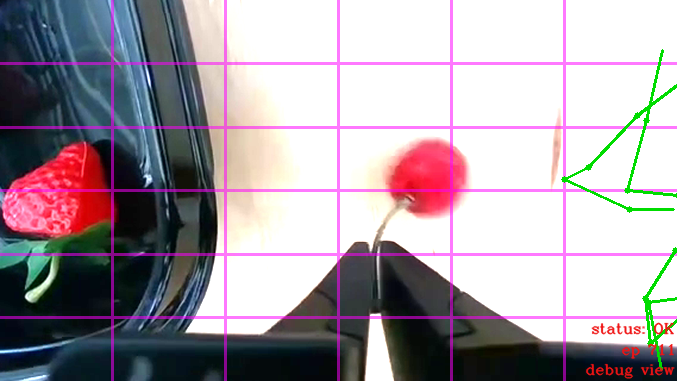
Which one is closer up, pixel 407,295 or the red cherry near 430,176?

Pixel 407,295

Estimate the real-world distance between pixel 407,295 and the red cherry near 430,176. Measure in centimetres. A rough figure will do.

5 cm

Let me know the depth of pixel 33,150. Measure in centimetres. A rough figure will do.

14 cm

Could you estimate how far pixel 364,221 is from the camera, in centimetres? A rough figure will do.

13 cm

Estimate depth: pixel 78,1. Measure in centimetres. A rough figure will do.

13 cm

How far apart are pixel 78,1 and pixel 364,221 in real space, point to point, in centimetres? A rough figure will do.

12 cm

